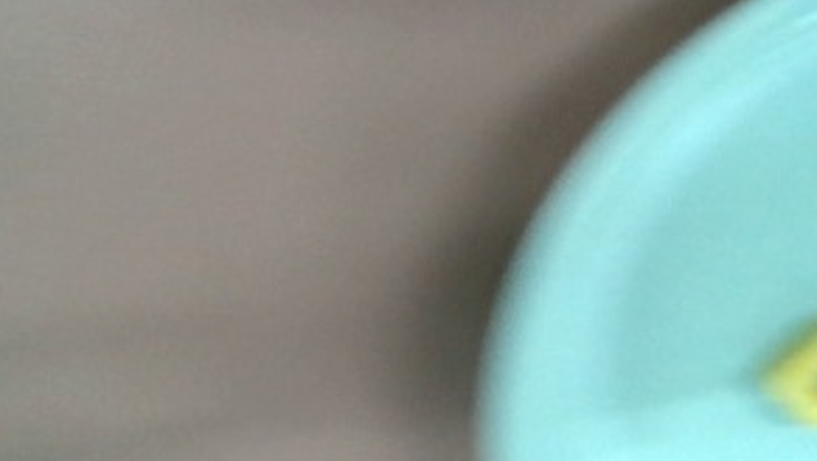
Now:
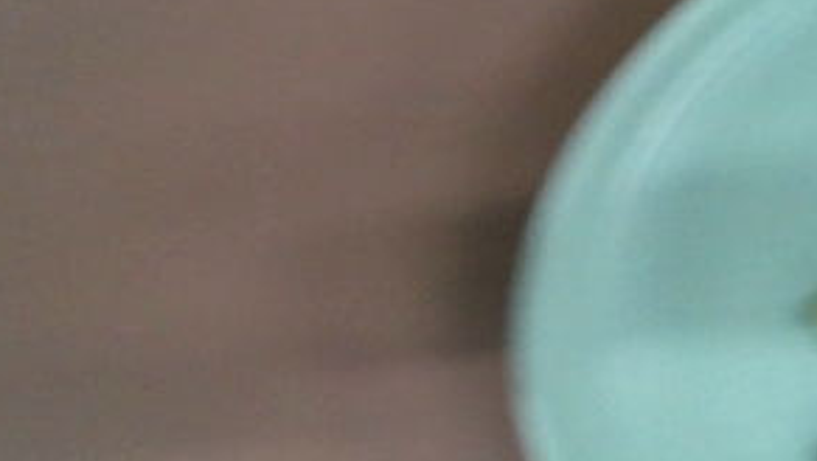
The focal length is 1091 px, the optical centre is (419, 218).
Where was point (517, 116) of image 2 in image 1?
[469, 214]
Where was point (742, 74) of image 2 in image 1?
[684, 157]
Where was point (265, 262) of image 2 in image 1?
[216, 383]
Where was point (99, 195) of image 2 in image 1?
[37, 328]
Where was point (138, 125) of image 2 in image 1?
[81, 250]
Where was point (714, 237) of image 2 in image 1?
[664, 316]
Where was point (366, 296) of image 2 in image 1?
[322, 408]
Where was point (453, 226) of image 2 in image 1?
[409, 328]
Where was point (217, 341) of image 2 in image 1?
out of view
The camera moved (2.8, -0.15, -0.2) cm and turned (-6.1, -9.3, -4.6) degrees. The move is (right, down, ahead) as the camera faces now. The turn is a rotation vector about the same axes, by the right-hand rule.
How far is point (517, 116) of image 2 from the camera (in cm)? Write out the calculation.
In image 1: (469, 214)
Lens distortion: small
Without the rotation = (469, 214) rotated by (6.1, 9.3, 4.6) degrees = (655, 107)
Shift in x = 655 - 517 = 138 px
Pixels from centre = 655 - 419 = 236 px
Depth = (focal length × move right - pixels from centre × move ahead) / shift = (1091 × 2.8 - 236 × (-0.2)) / 138 = (3054.8 - (-47.2)) / 138 = 3102 / 138 = 22.5 cm
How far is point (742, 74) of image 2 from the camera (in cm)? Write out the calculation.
In image 1: (684, 157)
Lens distortion: small
Without the rotation = (684, 157) rotated by (6.1, 9.3, 4.6) degrees = (894, 63)
Shift in x = 894 - 742 = 152 px
Pixels from centre = 894 - 419 = 475 px
Depth = (focal length × move right - pixels from centre × move ahead) / shift = (1091 × 2.8 - 475 × (-0.2)) / 152 = (3054.8 - (-95)) / 152 = 3149.8 / 152 = 20.7 cm
